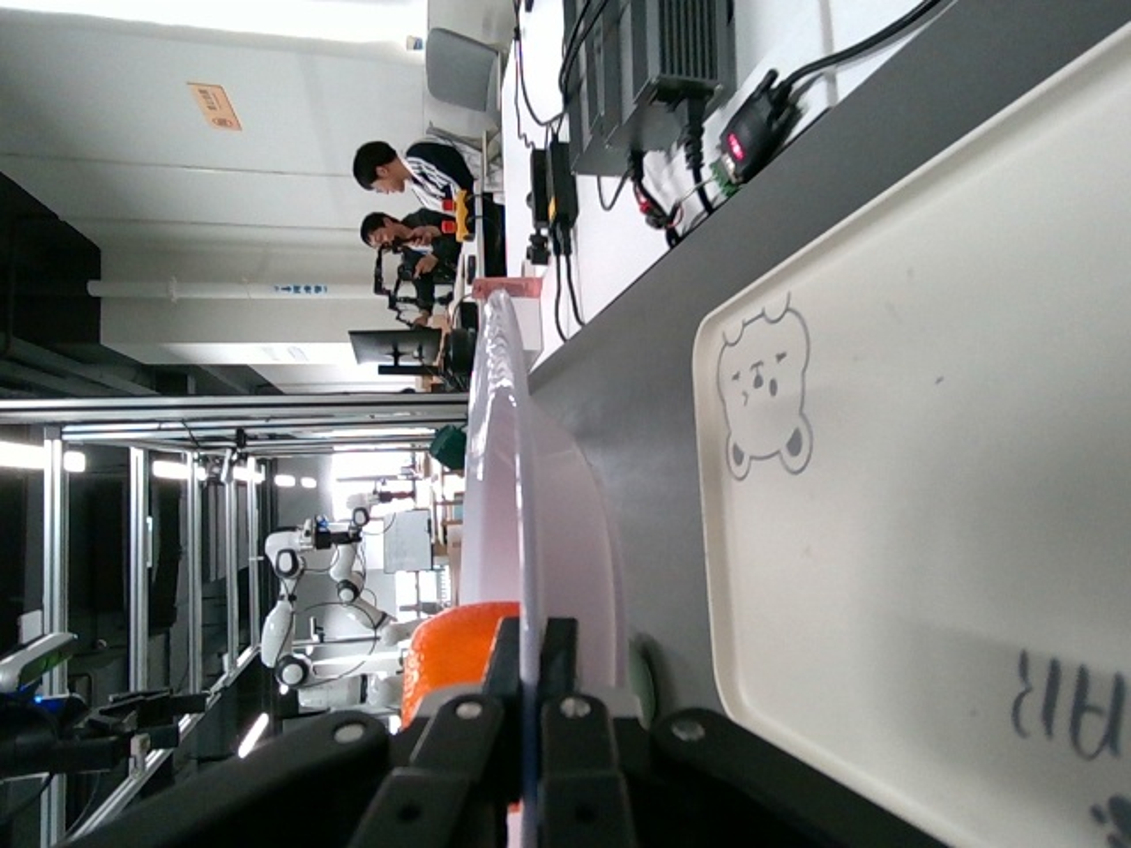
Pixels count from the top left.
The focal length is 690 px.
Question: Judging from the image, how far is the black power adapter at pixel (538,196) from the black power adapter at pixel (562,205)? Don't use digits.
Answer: six centimetres

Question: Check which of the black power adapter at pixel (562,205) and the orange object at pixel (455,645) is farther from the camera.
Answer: the black power adapter

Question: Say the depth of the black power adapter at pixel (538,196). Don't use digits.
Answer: ninety-four centimetres

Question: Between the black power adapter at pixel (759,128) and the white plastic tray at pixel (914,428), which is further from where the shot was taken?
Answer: the black power adapter

